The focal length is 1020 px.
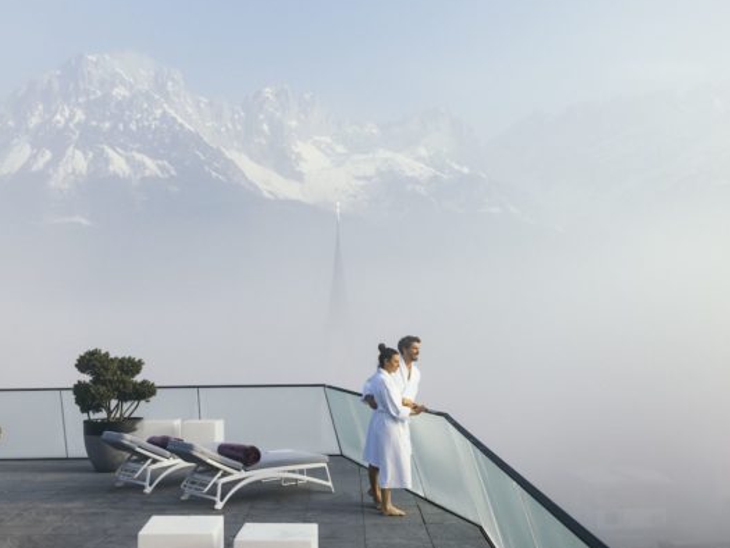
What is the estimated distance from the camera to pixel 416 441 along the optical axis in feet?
31.2

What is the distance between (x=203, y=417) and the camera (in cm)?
1371

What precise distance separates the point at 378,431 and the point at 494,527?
1754 mm

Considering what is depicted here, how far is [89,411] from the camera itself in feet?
38.6

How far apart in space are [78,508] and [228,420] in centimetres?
458

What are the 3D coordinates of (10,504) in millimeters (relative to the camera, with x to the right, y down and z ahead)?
(-3290, 2136, 9470)

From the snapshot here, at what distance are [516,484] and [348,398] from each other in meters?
6.73

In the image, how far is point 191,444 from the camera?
30.2 ft

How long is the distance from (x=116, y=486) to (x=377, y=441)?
322cm

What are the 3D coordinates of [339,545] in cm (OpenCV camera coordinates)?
(-18, 199, 751)

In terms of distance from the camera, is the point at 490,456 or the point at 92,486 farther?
the point at 92,486

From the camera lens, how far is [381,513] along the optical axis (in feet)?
28.8

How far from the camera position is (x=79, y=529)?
8.16m

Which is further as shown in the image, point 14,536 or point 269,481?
point 269,481

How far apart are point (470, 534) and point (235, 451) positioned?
2.60 m

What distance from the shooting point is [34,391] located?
13.5 m

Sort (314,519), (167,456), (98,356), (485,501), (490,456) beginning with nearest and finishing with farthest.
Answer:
(490,456), (485,501), (314,519), (167,456), (98,356)

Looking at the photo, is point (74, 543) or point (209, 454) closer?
point (74, 543)

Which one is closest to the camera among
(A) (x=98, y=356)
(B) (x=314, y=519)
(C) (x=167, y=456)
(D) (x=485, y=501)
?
(D) (x=485, y=501)

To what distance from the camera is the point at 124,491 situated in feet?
33.1

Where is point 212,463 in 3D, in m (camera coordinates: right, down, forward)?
(-1.37, 1.70, 9.16)

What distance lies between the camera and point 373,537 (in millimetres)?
7808

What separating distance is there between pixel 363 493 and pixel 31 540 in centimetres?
327
